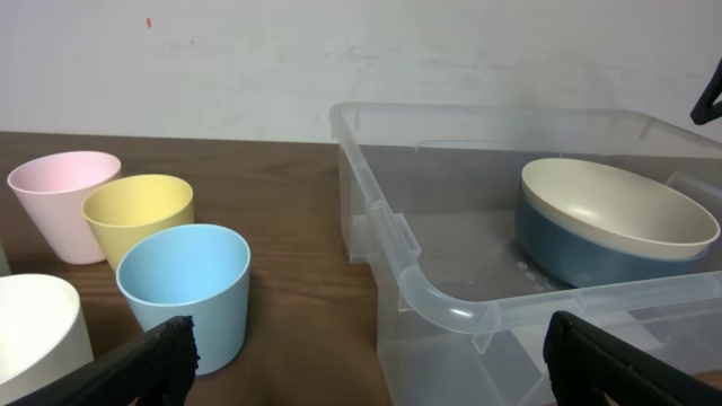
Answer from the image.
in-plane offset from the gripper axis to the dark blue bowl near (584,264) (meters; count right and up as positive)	0.206, -0.127
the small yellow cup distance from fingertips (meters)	0.293
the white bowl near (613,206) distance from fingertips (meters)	0.428
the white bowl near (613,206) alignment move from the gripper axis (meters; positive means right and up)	0.284, -0.113
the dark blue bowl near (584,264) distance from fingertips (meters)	0.319
